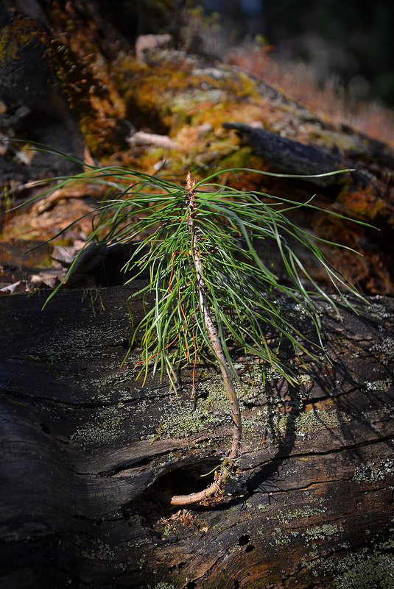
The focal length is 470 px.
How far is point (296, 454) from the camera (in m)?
0.301
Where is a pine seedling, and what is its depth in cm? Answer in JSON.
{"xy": [211, 278], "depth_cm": 29.3}
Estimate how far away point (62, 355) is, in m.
0.309
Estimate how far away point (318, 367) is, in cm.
33.5
